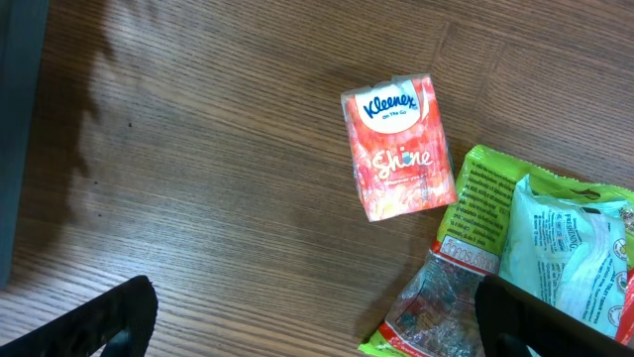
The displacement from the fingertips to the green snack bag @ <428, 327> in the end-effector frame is 0.075 m to the right, 0.112 m down and 0.078 m forward.
